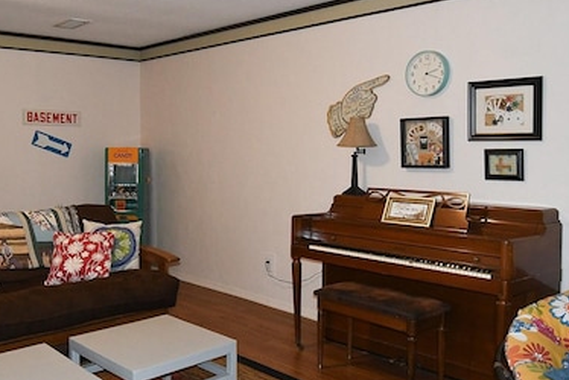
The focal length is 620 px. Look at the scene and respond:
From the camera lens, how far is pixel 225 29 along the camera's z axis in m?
5.26

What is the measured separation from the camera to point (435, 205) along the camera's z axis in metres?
3.52

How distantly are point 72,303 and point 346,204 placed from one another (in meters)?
1.77

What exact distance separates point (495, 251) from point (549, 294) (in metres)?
0.57

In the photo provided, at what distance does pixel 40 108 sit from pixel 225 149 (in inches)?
71.8

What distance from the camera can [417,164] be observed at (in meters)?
4.00

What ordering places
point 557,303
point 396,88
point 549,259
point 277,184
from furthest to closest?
point 277,184, point 396,88, point 549,259, point 557,303

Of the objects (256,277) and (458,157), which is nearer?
(458,157)

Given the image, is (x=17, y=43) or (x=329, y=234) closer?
(x=329, y=234)

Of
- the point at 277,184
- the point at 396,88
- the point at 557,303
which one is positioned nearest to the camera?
the point at 557,303

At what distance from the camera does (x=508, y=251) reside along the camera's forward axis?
3019 millimetres

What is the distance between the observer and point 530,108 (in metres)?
3.50

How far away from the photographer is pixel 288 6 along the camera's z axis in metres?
4.55

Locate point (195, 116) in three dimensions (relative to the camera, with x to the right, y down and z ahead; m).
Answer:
(-0.83, -0.68, 5.68)

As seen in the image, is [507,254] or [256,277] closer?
[507,254]

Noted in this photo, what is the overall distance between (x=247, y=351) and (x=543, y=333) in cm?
192

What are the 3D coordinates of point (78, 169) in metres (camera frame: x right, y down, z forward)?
(-2.02, -0.20, 5.93)

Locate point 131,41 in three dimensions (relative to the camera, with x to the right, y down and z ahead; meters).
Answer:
(-1.49, -1.45, 5.90)

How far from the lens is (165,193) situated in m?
6.11

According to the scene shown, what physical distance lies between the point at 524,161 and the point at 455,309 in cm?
90

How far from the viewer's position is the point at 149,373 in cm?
262

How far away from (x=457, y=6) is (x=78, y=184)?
3.88 meters

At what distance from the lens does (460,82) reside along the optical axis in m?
3.79
